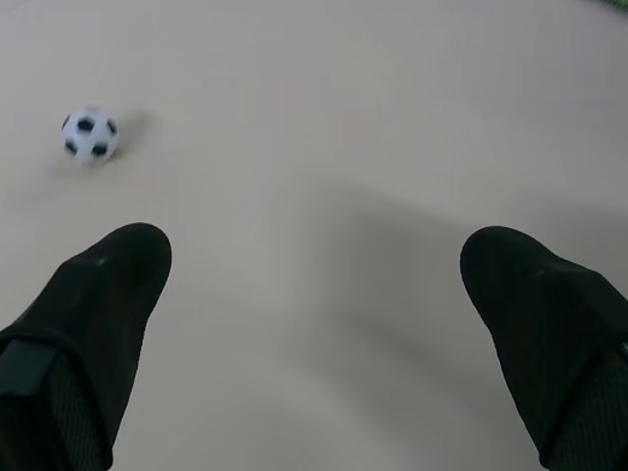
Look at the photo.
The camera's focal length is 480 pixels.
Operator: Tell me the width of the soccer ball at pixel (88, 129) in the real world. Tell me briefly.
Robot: The soccer ball at pixel (88, 129): about 2.4 cm.
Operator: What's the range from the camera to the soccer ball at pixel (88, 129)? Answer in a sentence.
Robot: It's about 21.4 cm away.
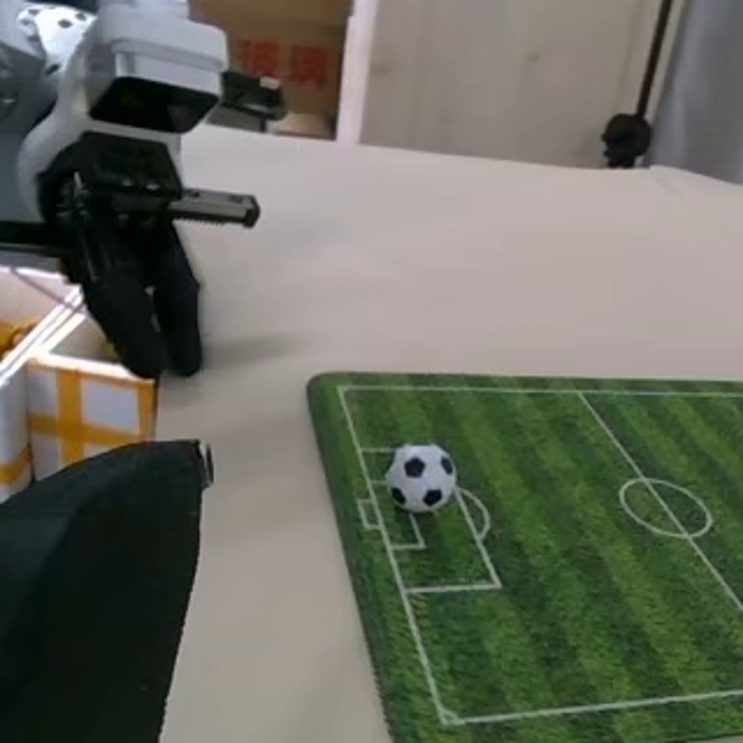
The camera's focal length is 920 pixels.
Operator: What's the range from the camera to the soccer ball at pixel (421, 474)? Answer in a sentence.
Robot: It's about 29.6 cm away.
